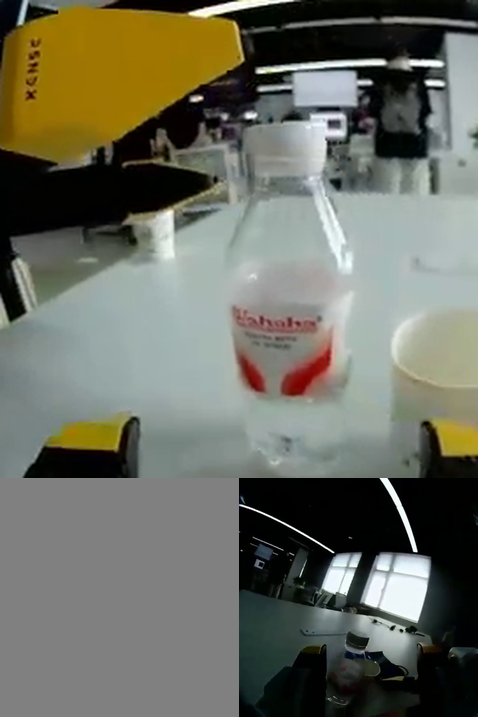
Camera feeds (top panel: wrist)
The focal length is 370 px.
[INFO] width across the bottle at pixel (292, 315): 50 mm.
